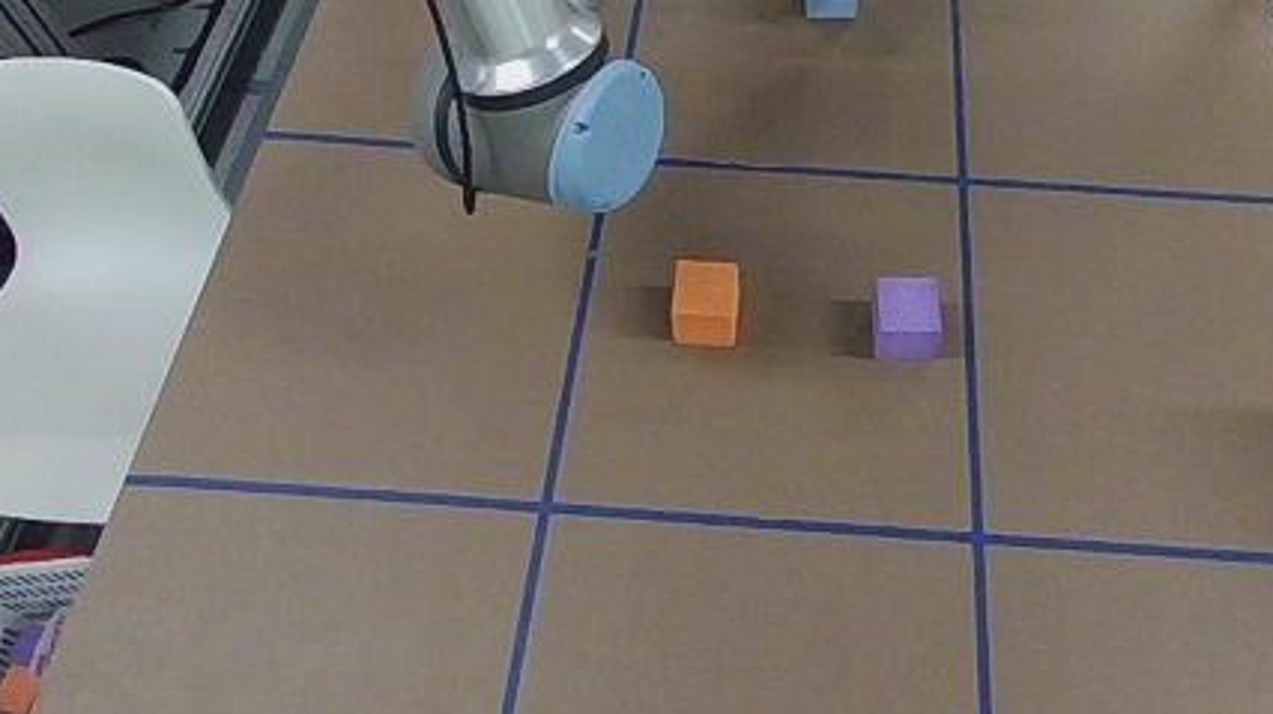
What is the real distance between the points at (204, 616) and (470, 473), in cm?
24.9
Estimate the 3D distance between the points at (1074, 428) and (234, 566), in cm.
78.5
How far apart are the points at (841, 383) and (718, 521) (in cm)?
18.3
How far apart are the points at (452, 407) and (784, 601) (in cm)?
36.9
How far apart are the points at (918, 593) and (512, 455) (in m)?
0.396
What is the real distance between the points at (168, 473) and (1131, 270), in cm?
97.5
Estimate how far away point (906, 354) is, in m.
1.099
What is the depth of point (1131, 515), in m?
1.017
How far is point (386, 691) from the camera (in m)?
0.930
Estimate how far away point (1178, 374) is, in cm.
110.0
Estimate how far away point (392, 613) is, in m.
0.965
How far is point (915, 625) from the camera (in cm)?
96.0
